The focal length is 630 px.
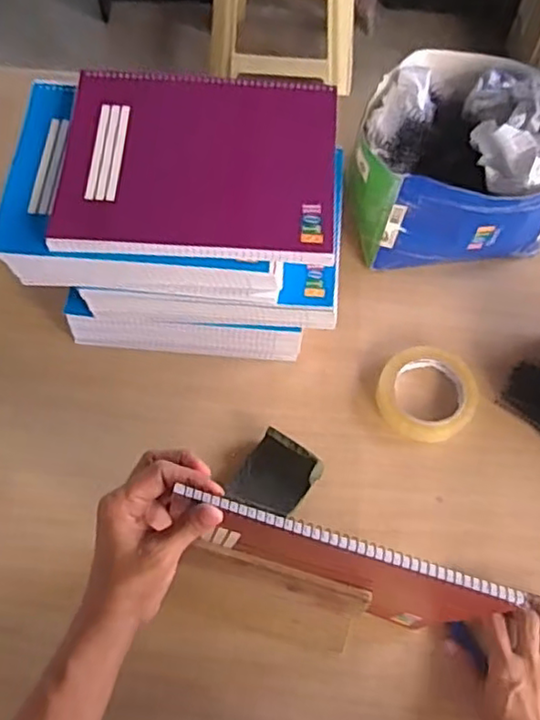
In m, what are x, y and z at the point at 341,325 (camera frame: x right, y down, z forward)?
(0.084, -0.037, 0.749)

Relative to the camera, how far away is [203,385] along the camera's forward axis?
73.2 cm

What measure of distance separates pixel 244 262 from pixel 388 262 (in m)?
0.258

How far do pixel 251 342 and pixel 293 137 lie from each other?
0.211 meters

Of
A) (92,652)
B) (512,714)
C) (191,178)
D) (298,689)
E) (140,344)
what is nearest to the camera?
(92,652)

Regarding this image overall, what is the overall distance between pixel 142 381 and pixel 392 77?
1.478 feet

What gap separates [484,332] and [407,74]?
11.86 inches

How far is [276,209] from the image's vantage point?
1.947 feet

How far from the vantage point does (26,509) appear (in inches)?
26.39

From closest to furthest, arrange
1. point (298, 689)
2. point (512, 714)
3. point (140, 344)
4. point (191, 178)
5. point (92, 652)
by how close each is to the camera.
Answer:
point (92, 652) < point (512, 714) < point (298, 689) < point (191, 178) < point (140, 344)

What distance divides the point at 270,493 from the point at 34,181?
371mm

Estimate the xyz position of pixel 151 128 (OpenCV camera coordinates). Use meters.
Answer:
(-0.111, -0.215, 0.640)

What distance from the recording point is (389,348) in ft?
2.434

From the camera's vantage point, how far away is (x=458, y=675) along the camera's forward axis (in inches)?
21.82

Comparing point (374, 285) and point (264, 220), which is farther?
point (374, 285)

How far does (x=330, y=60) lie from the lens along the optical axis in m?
2.179

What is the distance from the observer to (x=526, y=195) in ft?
2.216

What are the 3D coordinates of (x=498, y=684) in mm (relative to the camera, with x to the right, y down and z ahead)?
(205, 289, 528)

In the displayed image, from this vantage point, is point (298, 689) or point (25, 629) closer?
point (298, 689)

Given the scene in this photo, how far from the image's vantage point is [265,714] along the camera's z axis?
21.97 inches

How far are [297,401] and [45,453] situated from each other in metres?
0.282

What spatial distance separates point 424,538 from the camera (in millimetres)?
646

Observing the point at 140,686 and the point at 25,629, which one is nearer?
the point at 140,686
